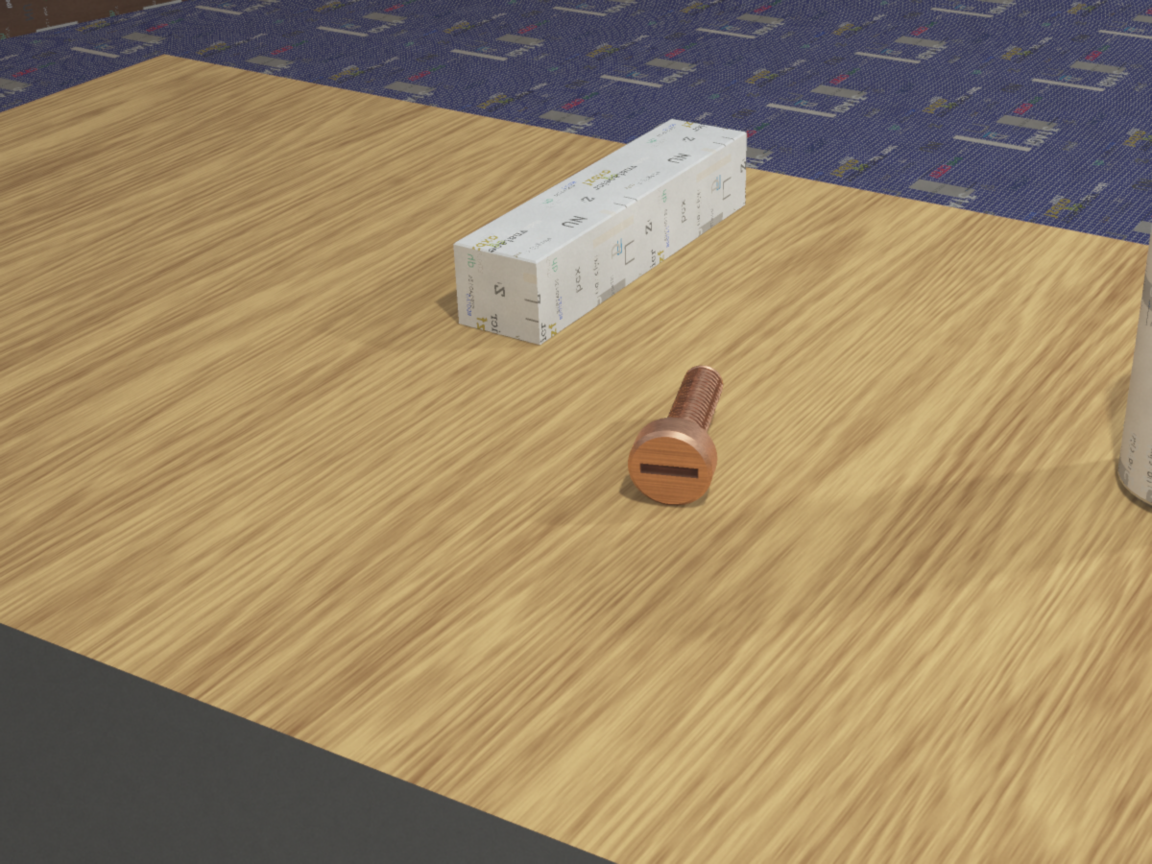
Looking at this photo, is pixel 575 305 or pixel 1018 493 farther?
pixel 575 305

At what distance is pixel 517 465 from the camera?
64.0cm

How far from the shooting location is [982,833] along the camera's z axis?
460 mm

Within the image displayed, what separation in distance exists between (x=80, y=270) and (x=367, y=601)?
0.33 m

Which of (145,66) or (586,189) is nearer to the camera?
(586,189)

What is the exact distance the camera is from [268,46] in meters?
3.55

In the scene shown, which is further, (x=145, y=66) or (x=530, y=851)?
(x=145, y=66)

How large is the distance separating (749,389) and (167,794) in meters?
0.31

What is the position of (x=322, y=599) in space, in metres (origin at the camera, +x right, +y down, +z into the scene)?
(-0.084, 0.055, 0.567)

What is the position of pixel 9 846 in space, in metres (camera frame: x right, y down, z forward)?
(-0.148, 0.108, 0.451)

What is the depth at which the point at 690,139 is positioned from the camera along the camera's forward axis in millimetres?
833

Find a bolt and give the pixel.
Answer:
(680,444)

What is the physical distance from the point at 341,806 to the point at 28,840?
82mm

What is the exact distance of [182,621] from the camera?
0.56 metres

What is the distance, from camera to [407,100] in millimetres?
3209

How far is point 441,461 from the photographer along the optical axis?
0.65 meters

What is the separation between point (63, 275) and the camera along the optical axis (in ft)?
2.66

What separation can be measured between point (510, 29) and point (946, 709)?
10.631ft
